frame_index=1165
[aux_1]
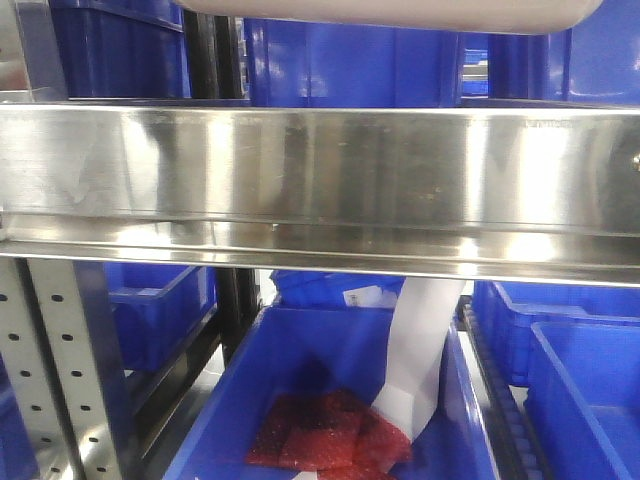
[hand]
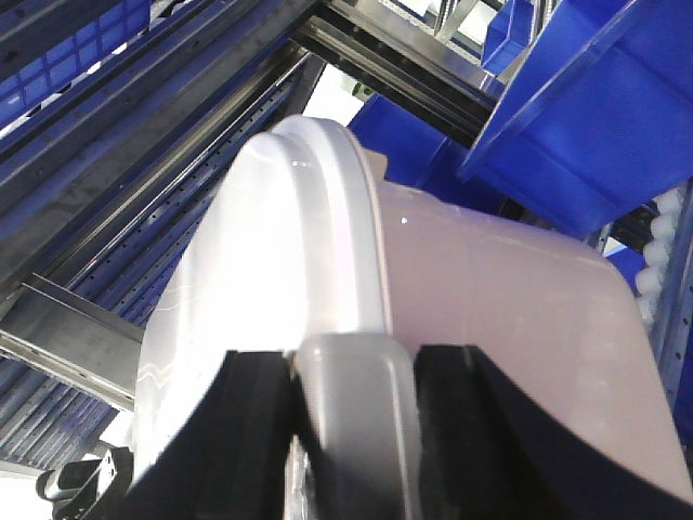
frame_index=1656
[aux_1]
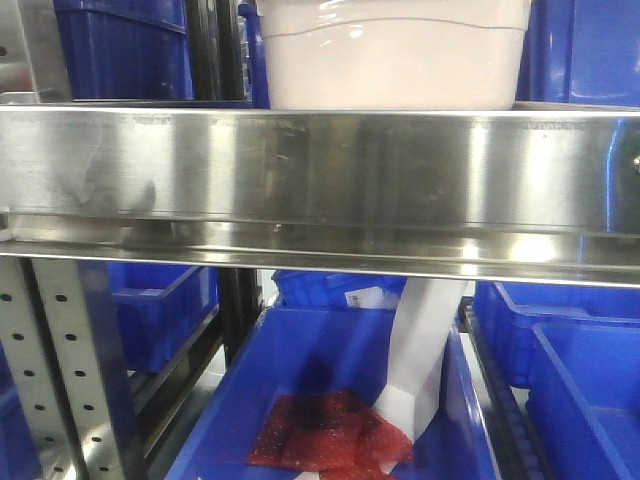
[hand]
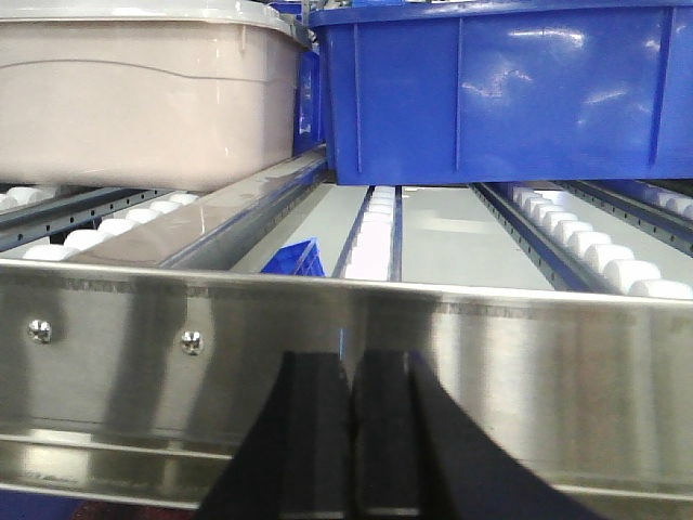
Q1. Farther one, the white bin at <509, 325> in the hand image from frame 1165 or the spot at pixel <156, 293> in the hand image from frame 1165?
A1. The spot at pixel <156, 293> in the hand image from frame 1165

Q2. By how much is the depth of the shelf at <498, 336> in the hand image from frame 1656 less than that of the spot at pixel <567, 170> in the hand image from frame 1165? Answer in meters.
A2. 0.365 m

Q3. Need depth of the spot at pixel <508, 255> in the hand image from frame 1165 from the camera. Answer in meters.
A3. 0.164 m

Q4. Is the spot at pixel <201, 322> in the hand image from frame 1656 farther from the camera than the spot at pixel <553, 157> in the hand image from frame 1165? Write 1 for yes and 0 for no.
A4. 0

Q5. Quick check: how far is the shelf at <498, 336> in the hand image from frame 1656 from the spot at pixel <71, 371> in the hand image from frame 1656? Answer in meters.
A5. 0.151 m

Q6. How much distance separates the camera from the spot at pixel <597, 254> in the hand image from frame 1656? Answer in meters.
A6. 0.329 m

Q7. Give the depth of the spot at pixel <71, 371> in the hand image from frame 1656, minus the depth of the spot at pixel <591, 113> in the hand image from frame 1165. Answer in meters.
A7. -0.287 m

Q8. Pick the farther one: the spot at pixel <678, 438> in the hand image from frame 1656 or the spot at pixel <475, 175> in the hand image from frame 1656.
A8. The spot at pixel <475, 175> in the hand image from frame 1656

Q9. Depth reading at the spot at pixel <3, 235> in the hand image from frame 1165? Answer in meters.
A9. 0.437 m

